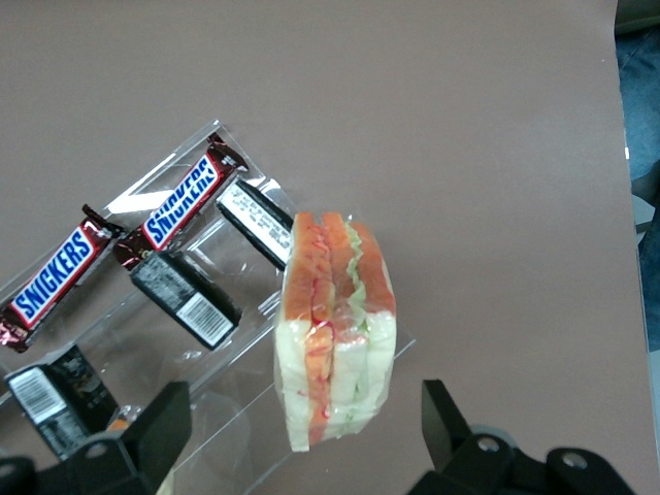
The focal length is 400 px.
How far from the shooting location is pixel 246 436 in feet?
1.33

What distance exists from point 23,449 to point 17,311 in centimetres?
14.7

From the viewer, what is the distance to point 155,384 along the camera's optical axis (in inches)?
15.49

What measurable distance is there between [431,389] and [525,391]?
0.38 meters

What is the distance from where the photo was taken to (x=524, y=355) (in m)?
0.44

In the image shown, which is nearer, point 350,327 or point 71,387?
point 350,327

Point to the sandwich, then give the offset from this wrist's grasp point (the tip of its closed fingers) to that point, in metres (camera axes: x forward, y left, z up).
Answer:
[335,330], offset (0.008, -0.010, 0.019)

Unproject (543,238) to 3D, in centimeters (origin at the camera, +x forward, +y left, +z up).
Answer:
(44.5, -23.6, 1.1)

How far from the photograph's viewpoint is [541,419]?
44.8 cm

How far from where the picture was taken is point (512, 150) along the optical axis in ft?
1.44

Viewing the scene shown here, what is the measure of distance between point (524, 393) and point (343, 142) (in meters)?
0.34

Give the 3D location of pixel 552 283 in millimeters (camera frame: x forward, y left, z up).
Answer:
(447, -246, -40)

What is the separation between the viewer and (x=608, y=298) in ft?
1.50

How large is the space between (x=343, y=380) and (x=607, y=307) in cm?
41.5

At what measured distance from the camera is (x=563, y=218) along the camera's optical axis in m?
0.45

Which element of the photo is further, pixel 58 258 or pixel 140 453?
pixel 58 258

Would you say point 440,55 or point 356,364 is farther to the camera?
point 440,55

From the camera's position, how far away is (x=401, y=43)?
0.42 m
